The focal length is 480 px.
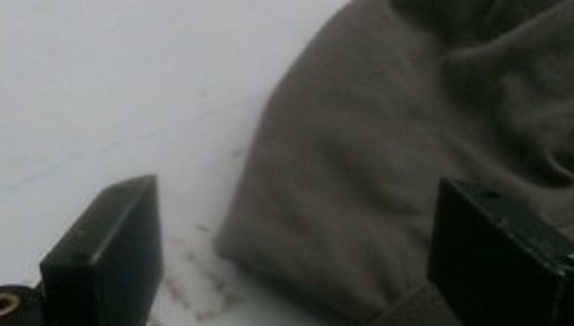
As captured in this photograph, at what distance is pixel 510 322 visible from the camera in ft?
0.248

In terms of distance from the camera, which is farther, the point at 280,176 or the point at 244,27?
the point at 244,27

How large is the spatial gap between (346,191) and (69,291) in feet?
0.277

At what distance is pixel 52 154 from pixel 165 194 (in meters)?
0.044

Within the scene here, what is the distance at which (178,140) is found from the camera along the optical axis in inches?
7.12

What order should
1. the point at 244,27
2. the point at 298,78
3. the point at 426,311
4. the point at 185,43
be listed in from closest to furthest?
the point at 426,311, the point at 298,78, the point at 185,43, the point at 244,27

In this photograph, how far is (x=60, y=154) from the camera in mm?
164

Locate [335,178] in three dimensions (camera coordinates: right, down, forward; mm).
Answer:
(13, 5, 136)

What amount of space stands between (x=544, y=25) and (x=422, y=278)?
0.086 meters

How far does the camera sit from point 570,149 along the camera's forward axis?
0.445ft

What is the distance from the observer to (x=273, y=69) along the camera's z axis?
230 mm

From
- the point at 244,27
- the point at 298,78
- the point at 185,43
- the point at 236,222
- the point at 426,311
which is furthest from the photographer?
the point at 244,27

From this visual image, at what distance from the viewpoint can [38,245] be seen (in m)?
0.135

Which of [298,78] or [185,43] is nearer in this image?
[298,78]

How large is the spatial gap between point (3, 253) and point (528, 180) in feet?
0.499

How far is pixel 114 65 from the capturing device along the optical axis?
210mm

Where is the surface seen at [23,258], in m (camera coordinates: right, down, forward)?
(-0.076, 0.027, 0.131)

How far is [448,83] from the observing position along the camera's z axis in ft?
0.550

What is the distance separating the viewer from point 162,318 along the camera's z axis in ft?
0.413

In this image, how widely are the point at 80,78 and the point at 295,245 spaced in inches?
5.04

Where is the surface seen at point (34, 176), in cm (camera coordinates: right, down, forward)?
(-8.5, 0.4, 15.5)

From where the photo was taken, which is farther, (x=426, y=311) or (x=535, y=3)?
(x=535, y=3)

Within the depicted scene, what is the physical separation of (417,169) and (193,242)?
7.0 centimetres
